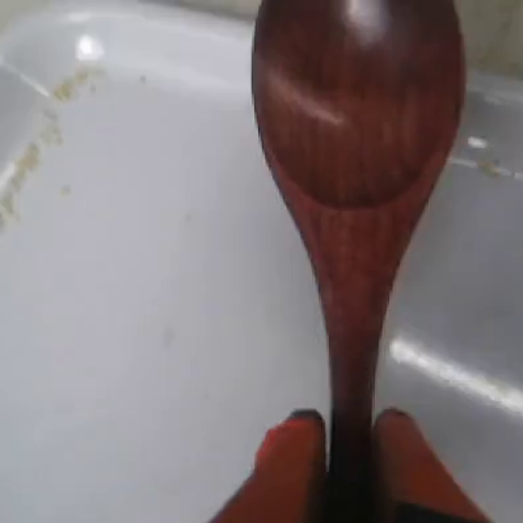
Suppose you drive the end effector forward by 6.8cm. Would you still come up short of the tray at [125, 328]?
no
Estimate the camera's range to the spoon at [358, 118].
approx. 10.4cm
Tell me whether the tray at [125, 328] is left or right of the end effector.
left
Is the gripper lined up with the spoon at [358, 118] to within 5cm?
no
